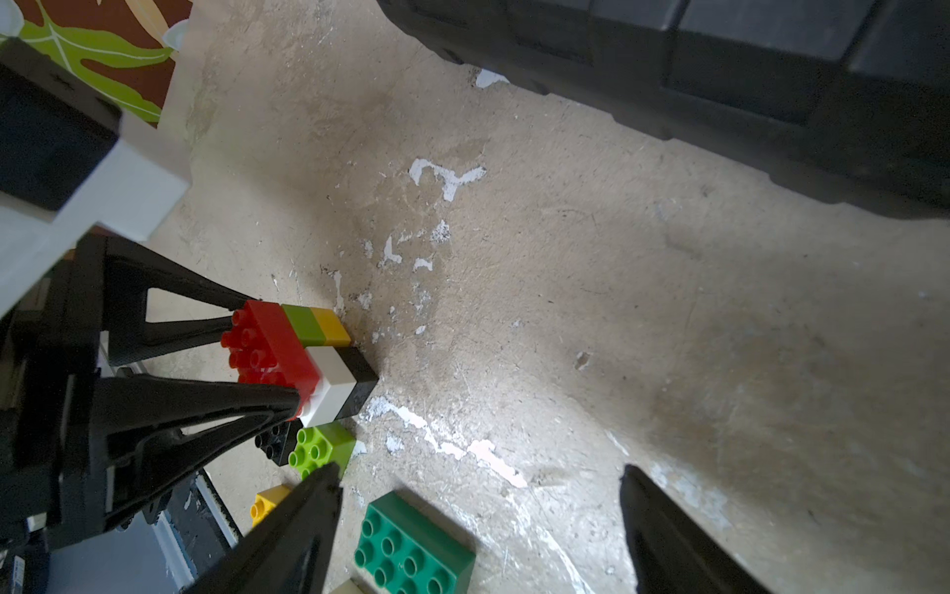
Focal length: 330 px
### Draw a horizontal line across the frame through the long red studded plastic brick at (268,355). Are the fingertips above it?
no

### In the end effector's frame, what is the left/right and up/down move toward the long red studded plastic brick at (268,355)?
4.5 in to the left; 0.8 in down

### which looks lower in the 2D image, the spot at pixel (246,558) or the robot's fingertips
the spot at pixel (246,558)

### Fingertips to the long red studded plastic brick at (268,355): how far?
5.7 in

